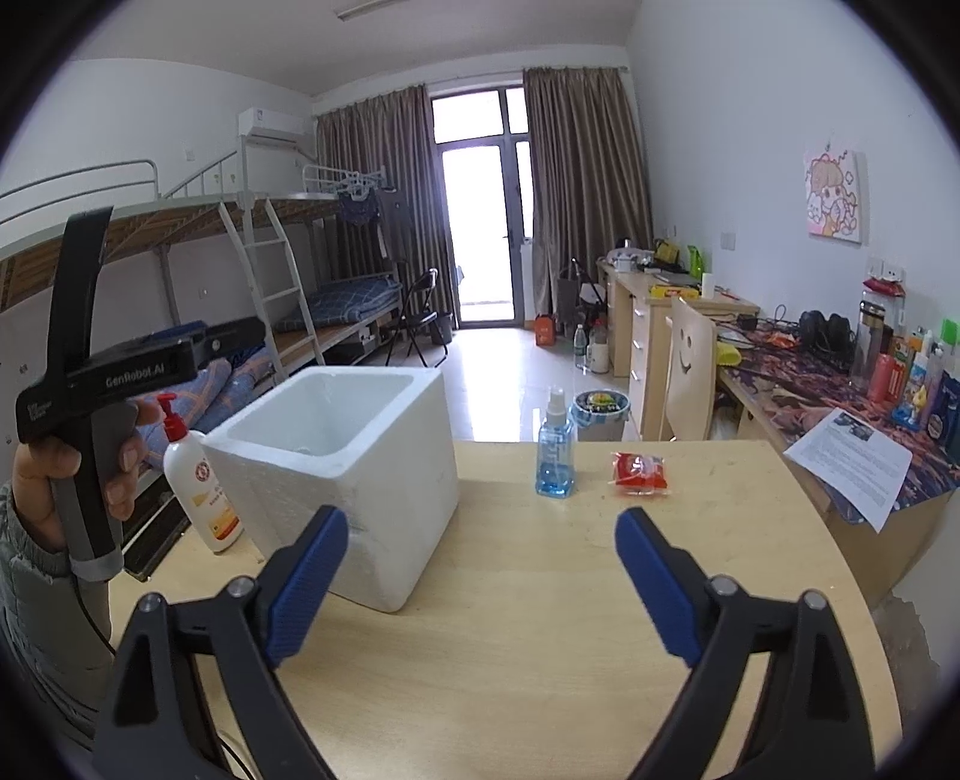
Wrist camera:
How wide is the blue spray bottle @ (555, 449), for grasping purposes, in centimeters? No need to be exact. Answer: My estimate is 4 cm.
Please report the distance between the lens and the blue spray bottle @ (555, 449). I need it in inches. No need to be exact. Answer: Approximately 15 in.
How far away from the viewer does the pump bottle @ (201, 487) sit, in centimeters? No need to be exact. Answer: Maybe 32 cm.
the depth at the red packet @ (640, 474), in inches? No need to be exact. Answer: I'd estimate 15 in.
